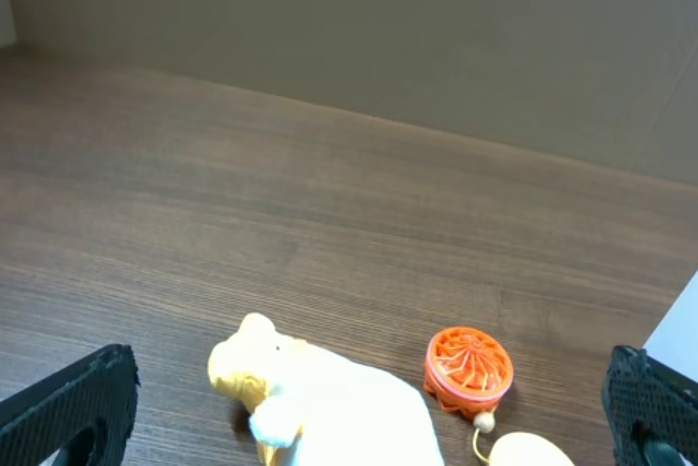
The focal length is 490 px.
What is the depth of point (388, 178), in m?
0.51
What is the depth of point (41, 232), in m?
0.35
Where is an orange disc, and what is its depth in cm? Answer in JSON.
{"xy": [467, 360], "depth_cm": 28.9}
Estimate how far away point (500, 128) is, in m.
0.61
